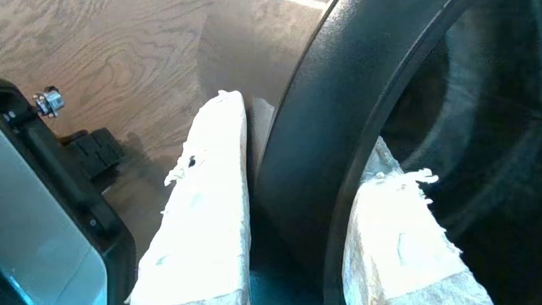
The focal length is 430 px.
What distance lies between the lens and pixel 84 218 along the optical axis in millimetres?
436

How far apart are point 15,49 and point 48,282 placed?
0.388 metres

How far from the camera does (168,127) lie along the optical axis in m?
0.647

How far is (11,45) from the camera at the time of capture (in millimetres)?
631

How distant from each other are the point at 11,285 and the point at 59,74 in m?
0.330

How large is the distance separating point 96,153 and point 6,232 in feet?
0.514

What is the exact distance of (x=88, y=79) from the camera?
0.637 m

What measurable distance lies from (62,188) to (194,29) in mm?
311

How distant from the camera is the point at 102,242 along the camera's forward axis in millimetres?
434

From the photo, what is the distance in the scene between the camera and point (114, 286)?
0.430m

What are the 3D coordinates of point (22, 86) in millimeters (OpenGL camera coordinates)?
(-380, 101, -639)

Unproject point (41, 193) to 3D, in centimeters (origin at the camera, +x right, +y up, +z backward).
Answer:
(-22.5, -4.0, -41.5)

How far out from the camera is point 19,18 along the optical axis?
0.625 m

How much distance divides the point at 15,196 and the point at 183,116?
0.911 feet

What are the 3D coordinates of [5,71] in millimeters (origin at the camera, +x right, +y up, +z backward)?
(-406, 124, -636)

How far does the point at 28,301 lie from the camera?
0.432m

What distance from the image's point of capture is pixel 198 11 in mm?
628
